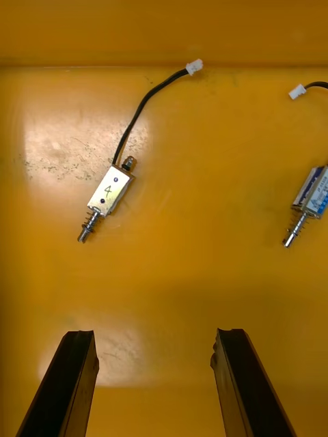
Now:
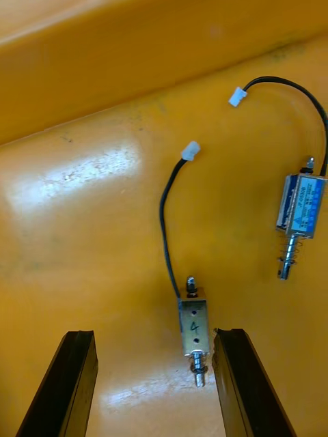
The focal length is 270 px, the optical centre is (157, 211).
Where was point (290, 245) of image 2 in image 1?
[300, 221]
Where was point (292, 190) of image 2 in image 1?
[315, 178]
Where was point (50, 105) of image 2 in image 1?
[156, 46]
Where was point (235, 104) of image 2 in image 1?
[293, 97]
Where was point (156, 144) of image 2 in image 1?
[220, 109]
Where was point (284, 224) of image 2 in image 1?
[301, 202]
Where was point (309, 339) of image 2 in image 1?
[287, 304]
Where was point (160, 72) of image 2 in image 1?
[249, 49]
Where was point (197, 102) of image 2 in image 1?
[263, 86]
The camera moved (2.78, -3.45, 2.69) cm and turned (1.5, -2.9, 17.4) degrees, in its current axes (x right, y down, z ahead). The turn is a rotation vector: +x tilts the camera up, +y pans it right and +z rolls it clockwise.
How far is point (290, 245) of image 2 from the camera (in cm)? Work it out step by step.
Match in image 1: (300, 221)
Lens distortion: small
Without the rotation = (300, 221) rotated by (-1.5, 2.9, -17.4) degrees = (315, 182)
Disparity in y = 182 - 245 = -63 px
Pixels from centre = 182 - 211 = -29 px
Depth = (focal length · move down - pixels from centre · move ahead) / disparity = (270 · (-3.45) - (-29) · 2.69) / (-63) = (-931.5 - (-78.01)) / (-63) = -853.49 / (-63) = 13.5 cm
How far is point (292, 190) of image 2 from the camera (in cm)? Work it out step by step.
Match in image 1: (315, 178)
Lens distortion: small
Without the rotation = (315, 178) rotated by (-1.5, 2.9, -17.4) degrees = (316, 135)
Disparity in y = 135 - 190 = -55 px
Pixels from centre = 135 - 211 = -76 px
Depth = (focal length · move down - pixels from centre · move ahead) / disparity = (270 · (-3.45) - (-76) · 2.69) / (-55) = (-931.5 - (-204.44)) / (-55) = -727.06 / (-55) = 13.2 cm
